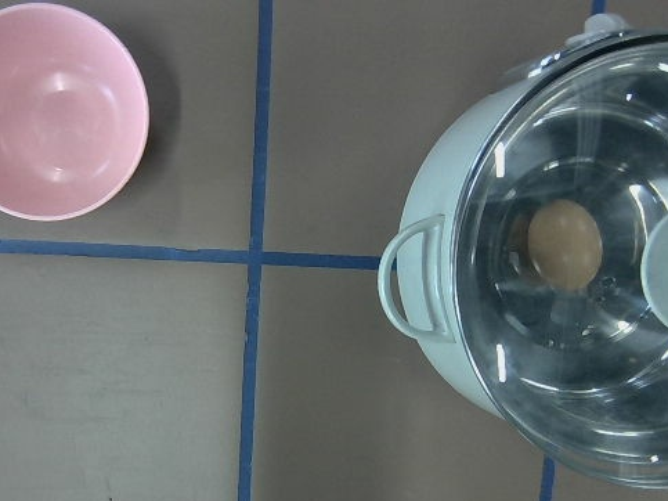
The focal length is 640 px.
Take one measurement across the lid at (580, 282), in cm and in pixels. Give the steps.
Physical span ≈ 22.8 cm
Edges: (580, 58), (580, 469)
Span in the image = 469 - 58 = 411 px
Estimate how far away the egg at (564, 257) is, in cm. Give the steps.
Physical span ≈ 5.8 cm
Edges: (564, 199), (564, 289)
Span in the image = 289 - 199 = 90 px
Depth = focal length · physical span / span in the image = 640 · 5.8 / 90 = 41.2 cm
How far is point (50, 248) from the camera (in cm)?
47.0
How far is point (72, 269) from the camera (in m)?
0.473
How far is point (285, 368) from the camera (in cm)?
48.8
